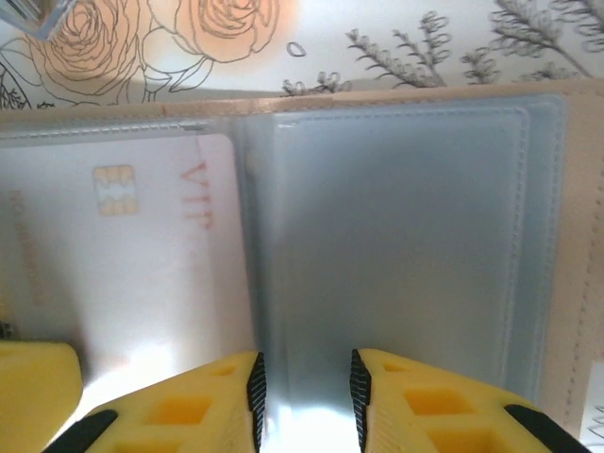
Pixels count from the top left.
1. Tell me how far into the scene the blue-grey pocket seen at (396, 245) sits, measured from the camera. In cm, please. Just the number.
9
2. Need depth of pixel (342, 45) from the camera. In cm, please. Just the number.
9
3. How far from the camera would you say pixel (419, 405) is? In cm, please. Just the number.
7
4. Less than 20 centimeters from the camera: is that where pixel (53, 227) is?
yes
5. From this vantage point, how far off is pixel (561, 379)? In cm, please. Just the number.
9
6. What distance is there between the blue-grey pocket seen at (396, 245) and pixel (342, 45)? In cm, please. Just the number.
5
